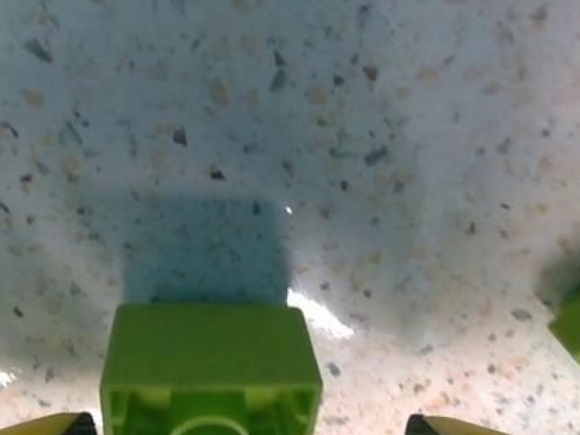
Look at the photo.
Checking: how far is the small green brick seen at (211,391) from my camera right now, in mm? Just the number.
77
Checking: how far is the bench seen at (215,50) from my camera right now, in mm? Just the number.
77
Checking: how far is the spot at pixel (439,199) from my camera right now, in mm? Just the number.
94
Checking: how far is the spot at pixel (233,381) from my camera right now, in mm? Just the number.
78
Checking: how far is the spot at pixel (375,46) from my camera right now, in mm? Just the number.
80
Checking: how far is the spot at pixel (95,45) from my camera right now, in mm? Just the number.
74
Estimate the camera's range to the spot at pixel (63,355). Use mm. Just the number.
97
Depth estimate for the spot at pixel (150,407), please. Use mm. Just the number.
86
